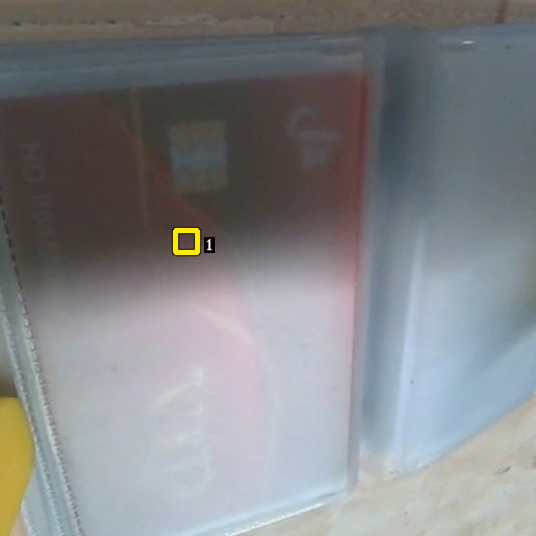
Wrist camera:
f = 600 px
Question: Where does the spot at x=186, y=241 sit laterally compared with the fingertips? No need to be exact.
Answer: left: 0.02 m

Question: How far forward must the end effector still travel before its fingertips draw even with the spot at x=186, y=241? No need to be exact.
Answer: approximately 0.01 m

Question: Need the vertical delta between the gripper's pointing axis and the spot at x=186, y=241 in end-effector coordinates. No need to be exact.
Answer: up: 0.03 m

